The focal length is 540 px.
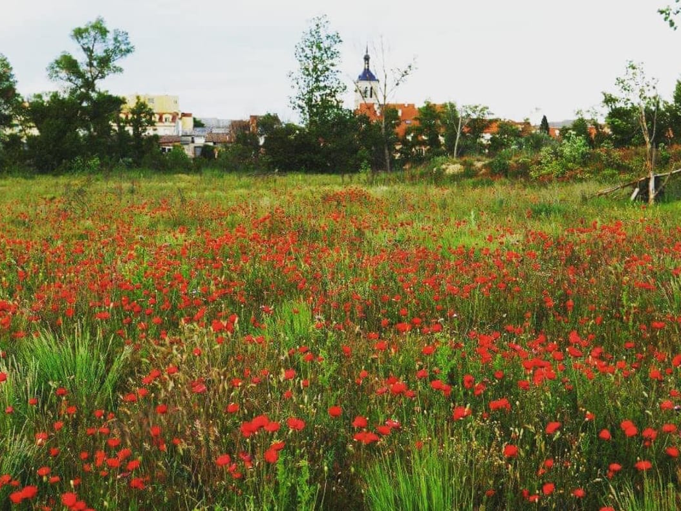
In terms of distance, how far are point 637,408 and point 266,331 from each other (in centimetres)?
222

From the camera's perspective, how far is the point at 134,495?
6.69ft

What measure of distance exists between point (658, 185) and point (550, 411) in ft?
34.4

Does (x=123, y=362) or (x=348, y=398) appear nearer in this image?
(x=348, y=398)

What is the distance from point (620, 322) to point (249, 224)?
19.9ft

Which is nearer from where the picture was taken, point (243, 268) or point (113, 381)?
point (113, 381)

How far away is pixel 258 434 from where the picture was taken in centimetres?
240

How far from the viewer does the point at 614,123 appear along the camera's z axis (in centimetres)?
2512

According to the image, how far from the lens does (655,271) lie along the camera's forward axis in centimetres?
507

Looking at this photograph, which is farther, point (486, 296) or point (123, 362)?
point (486, 296)

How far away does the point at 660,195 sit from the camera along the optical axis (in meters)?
11.0

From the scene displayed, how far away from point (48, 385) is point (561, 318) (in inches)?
135

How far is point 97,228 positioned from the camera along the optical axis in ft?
27.5

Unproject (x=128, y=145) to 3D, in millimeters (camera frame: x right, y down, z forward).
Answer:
(-12956, -6737, 33195)

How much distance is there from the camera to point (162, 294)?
4762 millimetres

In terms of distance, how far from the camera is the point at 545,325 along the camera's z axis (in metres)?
4.15

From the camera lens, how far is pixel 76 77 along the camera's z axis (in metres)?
45.2

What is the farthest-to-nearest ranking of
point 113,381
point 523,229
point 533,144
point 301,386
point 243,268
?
1. point 533,144
2. point 523,229
3. point 243,268
4. point 113,381
5. point 301,386

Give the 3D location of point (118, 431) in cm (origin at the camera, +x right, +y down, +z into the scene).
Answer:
(-98, 78, 241)

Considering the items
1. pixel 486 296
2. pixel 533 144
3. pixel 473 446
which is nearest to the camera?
pixel 473 446

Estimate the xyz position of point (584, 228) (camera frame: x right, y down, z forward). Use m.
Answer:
(3.50, -0.38, 7.75)

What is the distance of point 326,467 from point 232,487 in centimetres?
38

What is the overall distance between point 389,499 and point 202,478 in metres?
0.83
